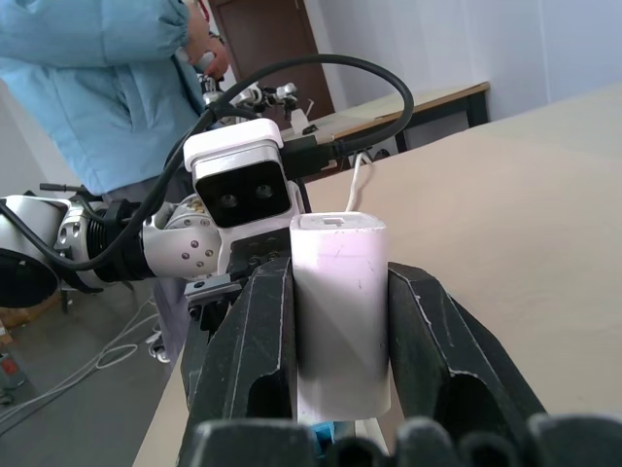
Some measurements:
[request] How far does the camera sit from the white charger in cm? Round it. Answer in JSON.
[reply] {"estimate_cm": 8}
